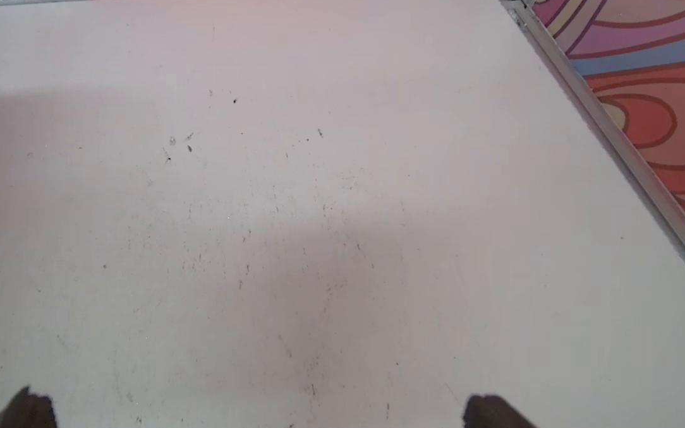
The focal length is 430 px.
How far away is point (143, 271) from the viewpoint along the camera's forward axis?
24.2 cm

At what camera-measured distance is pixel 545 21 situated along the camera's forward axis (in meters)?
0.497

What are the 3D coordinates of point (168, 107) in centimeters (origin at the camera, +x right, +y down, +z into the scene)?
(-13.7, -7.8, 30.9)

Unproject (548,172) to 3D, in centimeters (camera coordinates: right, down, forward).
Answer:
(14.0, -2.9, 32.8)

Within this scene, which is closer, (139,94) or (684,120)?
(139,94)

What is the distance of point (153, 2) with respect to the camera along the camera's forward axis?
0.370 meters

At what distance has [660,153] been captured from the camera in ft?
1.307

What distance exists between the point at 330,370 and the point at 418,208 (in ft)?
0.381

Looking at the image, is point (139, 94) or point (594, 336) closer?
point (594, 336)

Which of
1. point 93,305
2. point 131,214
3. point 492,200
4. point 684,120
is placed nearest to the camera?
point 93,305

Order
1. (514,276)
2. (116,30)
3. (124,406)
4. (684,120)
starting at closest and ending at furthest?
(124,406)
(514,276)
(116,30)
(684,120)

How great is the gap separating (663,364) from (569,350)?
0.160 feet

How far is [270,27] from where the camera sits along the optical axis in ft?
1.224

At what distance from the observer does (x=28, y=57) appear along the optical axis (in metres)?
0.313

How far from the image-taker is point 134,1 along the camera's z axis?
367mm

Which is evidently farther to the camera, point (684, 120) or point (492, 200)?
point (684, 120)

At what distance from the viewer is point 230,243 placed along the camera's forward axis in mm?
261

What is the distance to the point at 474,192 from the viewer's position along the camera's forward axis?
12.24 inches

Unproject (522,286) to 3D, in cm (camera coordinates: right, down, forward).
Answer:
(10.3, 3.9, 28.0)

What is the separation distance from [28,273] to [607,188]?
0.382 metres

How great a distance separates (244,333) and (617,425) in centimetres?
19.3

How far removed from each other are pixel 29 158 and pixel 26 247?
71mm

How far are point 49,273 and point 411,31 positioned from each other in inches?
13.53
